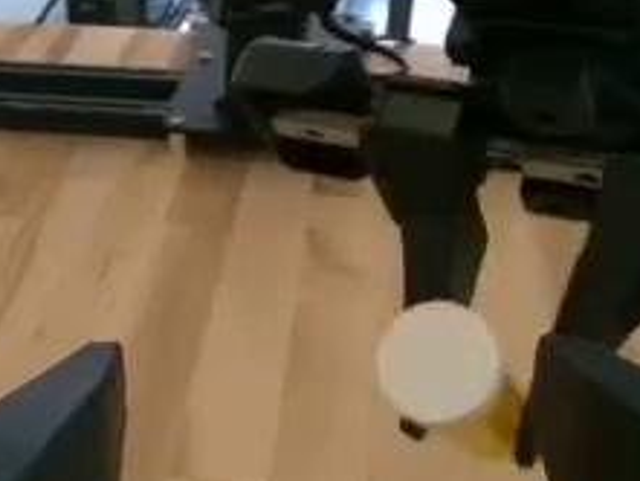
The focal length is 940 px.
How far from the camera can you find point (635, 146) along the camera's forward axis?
9.54 inches

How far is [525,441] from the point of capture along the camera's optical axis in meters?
0.217

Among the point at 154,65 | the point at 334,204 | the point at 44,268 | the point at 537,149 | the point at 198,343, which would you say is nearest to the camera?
the point at 537,149

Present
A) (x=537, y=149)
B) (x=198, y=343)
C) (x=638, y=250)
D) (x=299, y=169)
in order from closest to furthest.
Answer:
(x=638, y=250)
(x=537, y=149)
(x=299, y=169)
(x=198, y=343)

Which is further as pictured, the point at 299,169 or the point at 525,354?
the point at 525,354

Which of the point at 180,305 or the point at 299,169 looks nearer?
the point at 299,169

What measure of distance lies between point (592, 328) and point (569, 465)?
0.431ft

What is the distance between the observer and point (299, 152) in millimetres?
302

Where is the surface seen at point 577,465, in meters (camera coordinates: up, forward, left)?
(-0.022, 0.096, -0.025)

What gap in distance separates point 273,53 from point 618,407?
194 mm

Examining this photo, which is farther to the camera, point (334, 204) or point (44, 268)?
point (334, 204)

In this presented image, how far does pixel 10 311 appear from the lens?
49.7 centimetres

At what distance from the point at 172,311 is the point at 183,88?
0.723 feet

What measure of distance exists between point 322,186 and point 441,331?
41.5 centimetres

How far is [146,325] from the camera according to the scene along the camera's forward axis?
49.1cm

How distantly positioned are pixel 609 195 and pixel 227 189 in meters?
0.395

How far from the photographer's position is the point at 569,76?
0.789 feet

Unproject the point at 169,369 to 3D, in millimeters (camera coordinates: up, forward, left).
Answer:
(-64, 468, 76)

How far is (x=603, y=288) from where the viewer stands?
0.227 metres

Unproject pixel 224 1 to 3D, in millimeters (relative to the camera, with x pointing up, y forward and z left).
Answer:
(154, 599, 63)

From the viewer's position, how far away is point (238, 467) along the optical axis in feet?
1.371

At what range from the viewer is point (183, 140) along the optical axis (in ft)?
2.130

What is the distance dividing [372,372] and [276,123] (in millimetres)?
220
